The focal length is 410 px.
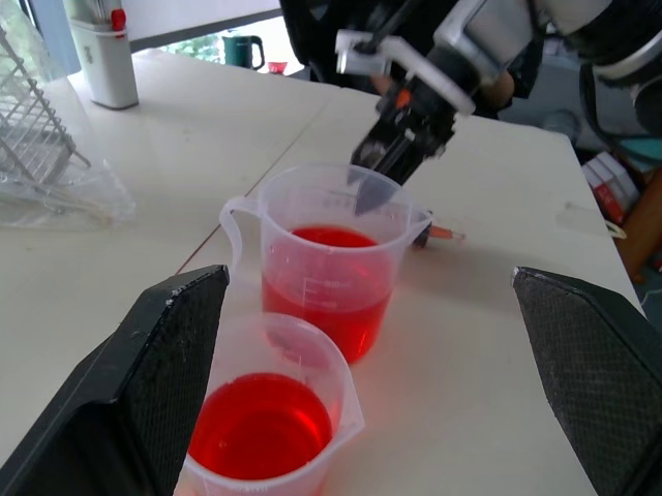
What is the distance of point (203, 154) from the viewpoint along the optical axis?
47.9 cm

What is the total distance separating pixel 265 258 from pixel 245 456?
0.11 meters

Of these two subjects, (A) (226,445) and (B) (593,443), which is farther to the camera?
(A) (226,445)

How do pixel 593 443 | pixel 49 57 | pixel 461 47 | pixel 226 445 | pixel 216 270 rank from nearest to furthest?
pixel 593 443
pixel 216 270
pixel 226 445
pixel 461 47
pixel 49 57

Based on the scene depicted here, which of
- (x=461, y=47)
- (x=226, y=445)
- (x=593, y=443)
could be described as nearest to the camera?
(x=593, y=443)

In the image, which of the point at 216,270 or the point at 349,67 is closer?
the point at 216,270

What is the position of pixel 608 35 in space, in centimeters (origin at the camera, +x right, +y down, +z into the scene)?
(17.8, -13.7, 25.7)

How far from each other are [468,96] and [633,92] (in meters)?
0.11

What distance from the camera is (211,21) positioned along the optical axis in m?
1.20

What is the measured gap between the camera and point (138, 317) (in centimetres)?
6.9

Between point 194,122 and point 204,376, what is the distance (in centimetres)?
52.3

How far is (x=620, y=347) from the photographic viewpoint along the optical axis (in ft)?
0.21

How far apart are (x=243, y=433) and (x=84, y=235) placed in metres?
0.24

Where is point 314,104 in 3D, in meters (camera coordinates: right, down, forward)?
(-0.024, -0.231, 0.648)

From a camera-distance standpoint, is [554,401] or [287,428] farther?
[287,428]

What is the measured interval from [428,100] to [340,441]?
0.23 metres

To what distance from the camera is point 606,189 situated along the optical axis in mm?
1360

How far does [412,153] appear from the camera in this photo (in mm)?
302

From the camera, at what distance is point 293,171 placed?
26.5cm

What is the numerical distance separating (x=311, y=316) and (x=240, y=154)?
0.31 metres

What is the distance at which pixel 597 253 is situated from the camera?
42.0cm

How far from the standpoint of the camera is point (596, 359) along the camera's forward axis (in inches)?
2.71

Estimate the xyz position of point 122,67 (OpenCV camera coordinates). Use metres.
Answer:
(-0.268, -0.236, 0.522)
